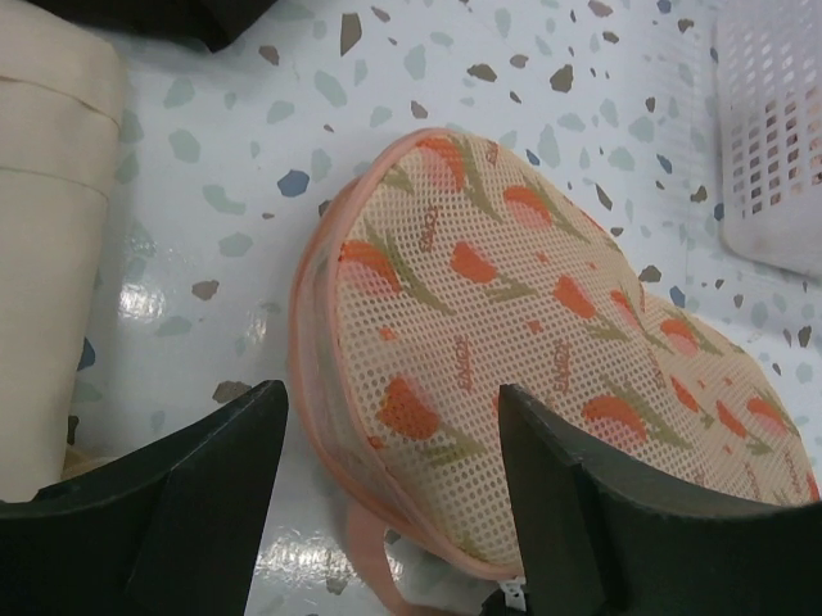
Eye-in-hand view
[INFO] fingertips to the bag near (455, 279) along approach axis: 6 centimetres
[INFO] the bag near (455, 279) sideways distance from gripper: 2 centimetres to the right
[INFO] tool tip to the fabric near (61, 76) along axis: 10 centimetres
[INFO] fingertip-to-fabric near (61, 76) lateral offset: 12 centimetres to the left
